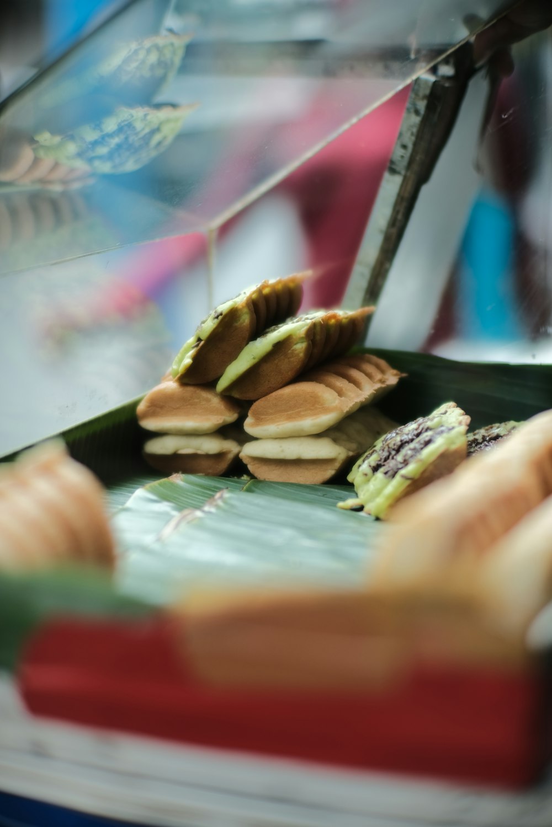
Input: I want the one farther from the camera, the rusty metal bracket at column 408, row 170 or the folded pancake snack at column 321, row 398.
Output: the rusty metal bracket
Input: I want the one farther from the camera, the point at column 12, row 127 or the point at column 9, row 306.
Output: the point at column 9, row 306
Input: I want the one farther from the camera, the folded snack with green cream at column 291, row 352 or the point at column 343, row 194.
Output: the point at column 343, row 194
